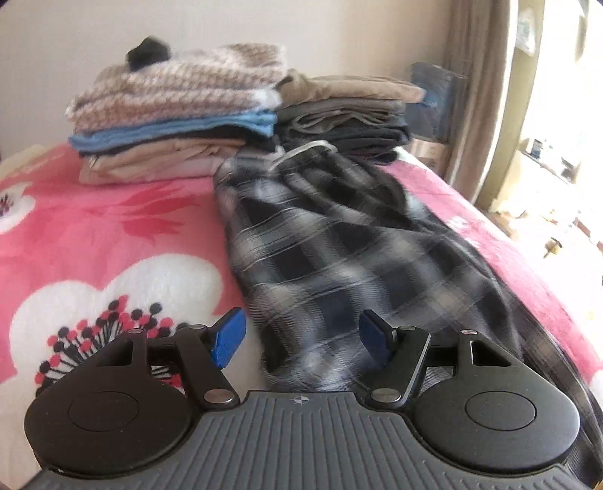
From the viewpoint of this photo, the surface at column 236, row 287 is 21.5 centimeters away.
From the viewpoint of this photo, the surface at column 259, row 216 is 23.9 centimeters away.
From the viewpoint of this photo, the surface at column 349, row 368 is 15.1 centimeters away.
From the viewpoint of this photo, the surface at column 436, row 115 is 117.3 centimeters away.
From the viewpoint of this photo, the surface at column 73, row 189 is 29.8 centimeters away.
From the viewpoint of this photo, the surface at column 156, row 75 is 26.1 centimeters away.
